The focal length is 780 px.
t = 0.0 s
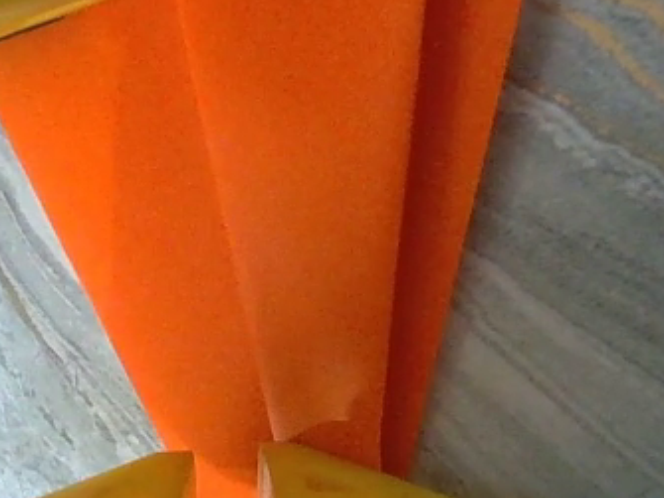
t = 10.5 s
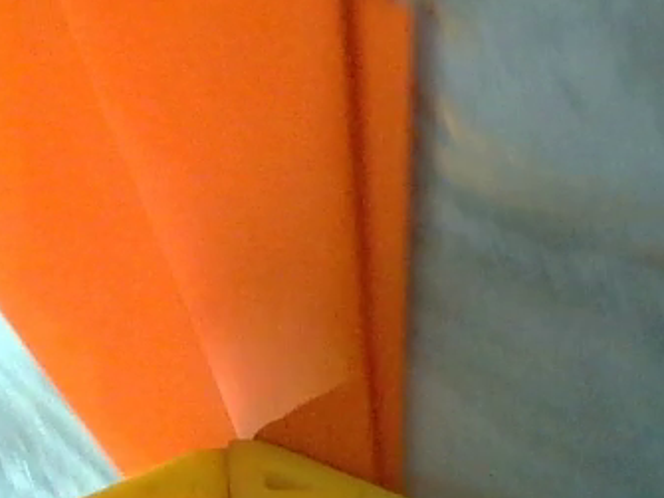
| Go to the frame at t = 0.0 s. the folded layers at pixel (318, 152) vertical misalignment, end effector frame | 42 millimeters up |
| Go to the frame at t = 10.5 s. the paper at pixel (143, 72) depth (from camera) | 82 millimeters |
